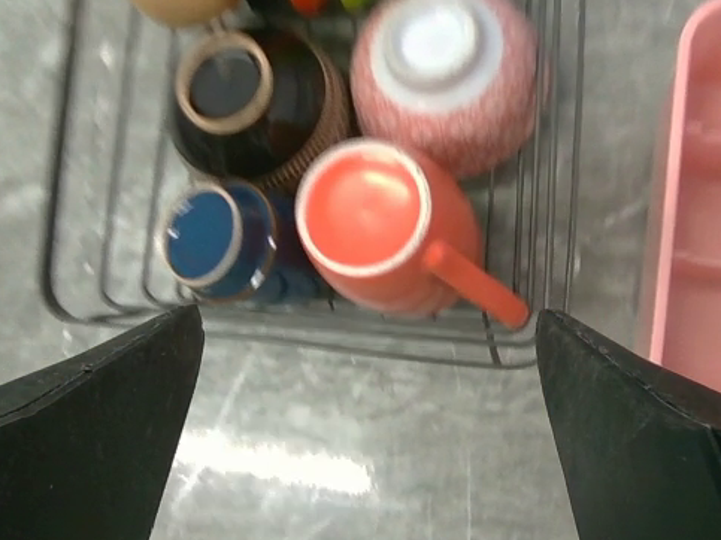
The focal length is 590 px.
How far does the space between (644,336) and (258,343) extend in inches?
8.99

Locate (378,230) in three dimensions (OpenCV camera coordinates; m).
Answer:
(0.007, -0.016, 0.238)

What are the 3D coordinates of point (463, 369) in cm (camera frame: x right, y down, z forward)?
(6.1, 5.9, 34.9)

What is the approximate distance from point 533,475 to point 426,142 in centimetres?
19.7

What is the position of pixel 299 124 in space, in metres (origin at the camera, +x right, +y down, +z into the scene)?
(-0.033, -0.080, 0.319)

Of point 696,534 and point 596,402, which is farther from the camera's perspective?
point 596,402

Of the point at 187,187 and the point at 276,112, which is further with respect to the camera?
the point at 187,187

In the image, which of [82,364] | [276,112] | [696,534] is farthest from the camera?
[276,112]

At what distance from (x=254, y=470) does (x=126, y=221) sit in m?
0.192

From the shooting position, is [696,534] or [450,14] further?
[450,14]

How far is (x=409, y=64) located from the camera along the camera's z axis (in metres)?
0.293

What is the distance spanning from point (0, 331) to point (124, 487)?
39.0cm

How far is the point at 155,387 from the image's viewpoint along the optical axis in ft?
0.408

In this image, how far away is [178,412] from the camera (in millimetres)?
137

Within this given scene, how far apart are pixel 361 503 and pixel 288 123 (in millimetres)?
227

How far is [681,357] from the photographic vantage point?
1.035 ft

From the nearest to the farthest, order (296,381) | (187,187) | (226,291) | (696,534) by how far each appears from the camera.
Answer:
1. (696,534)
2. (226,291)
3. (296,381)
4. (187,187)

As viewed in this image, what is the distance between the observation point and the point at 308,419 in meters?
0.370

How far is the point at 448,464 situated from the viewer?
34.6 cm

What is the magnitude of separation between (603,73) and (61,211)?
1.255 feet

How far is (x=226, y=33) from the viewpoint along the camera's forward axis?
1.030 ft

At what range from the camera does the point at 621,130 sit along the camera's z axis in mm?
339

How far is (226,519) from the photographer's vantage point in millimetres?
377
